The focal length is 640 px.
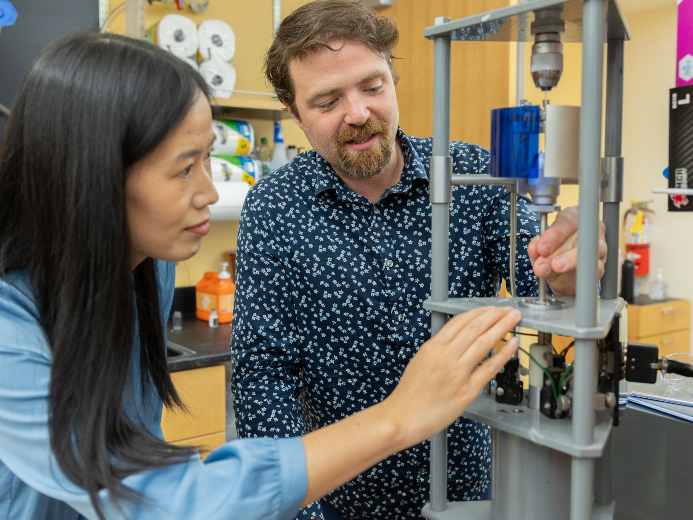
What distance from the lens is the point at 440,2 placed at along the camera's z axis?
2.43 m

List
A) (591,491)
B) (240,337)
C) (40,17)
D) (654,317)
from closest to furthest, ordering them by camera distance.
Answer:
(591,491)
(240,337)
(40,17)
(654,317)

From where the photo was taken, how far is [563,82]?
3.60m

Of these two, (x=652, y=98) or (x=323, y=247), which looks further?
(x=652, y=98)

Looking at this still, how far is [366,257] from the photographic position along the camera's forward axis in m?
1.17

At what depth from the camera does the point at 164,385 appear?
39.3 inches

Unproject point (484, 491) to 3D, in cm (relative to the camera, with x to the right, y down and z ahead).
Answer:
(26, 44, 122)

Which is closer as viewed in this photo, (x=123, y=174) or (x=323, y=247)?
(x=123, y=174)

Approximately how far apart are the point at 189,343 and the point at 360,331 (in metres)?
1.08

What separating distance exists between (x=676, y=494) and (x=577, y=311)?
603 mm

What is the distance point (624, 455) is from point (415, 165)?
651 mm

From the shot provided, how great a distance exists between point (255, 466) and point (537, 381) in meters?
0.32

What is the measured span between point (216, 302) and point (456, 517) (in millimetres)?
1747

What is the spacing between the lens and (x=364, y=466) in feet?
2.26

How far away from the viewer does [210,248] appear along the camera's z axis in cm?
258

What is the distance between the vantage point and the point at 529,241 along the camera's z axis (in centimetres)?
113

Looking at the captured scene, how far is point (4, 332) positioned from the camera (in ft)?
2.23

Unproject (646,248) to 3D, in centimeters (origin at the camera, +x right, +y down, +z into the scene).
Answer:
(187, -7, 398)

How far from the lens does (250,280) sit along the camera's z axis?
1149 mm

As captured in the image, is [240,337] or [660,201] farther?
[660,201]

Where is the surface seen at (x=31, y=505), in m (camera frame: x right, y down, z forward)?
(-0.39, 0.30, 0.79)

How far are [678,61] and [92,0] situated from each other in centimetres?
211

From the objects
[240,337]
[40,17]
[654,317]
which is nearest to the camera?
[240,337]
